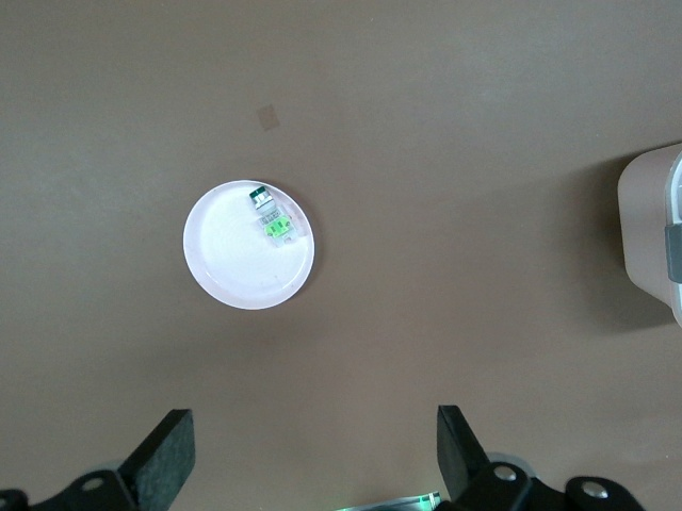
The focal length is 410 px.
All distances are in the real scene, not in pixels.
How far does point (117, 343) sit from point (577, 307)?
69.9 cm

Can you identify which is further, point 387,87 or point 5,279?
point 5,279

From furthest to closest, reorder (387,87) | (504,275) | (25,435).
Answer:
(25,435)
(504,275)
(387,87)

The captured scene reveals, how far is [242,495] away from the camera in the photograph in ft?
2.279

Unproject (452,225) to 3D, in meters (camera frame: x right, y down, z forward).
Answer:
(0.152, -0.049, 0.582)

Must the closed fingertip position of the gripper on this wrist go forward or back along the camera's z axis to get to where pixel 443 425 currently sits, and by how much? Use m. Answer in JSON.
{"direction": "back", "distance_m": 0.027}

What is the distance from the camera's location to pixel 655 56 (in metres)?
0.526

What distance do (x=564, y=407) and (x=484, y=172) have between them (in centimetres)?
38.7

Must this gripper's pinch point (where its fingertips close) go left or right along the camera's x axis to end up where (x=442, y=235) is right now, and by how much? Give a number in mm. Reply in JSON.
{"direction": "right", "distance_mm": 150}

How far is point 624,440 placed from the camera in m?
0.647

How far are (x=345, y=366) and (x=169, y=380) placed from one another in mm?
280

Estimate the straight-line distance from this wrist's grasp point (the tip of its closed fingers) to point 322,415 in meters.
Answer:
0.526

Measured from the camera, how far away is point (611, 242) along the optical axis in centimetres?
58.1

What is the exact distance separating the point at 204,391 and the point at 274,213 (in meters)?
0.315

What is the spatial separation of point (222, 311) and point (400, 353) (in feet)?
0.909

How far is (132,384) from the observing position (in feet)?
2.149

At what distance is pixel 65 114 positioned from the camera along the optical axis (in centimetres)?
56.6

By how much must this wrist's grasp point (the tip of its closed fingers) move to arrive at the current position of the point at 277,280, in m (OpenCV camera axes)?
(-0.087, -0.032, 0.442)

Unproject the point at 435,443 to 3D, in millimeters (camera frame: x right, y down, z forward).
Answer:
(146, 294, 660)

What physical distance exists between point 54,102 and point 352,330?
52.5cm

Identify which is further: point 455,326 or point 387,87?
point 455,326

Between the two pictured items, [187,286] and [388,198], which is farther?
[187,286]

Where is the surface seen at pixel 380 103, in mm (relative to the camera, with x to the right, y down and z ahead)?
(49, -209, 550)

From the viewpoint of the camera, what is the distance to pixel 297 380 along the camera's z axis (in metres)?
0.644

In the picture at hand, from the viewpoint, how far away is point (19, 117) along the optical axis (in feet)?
1.865

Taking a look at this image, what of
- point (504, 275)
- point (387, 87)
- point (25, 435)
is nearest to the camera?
point (387, 87)

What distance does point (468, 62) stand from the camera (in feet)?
1.754
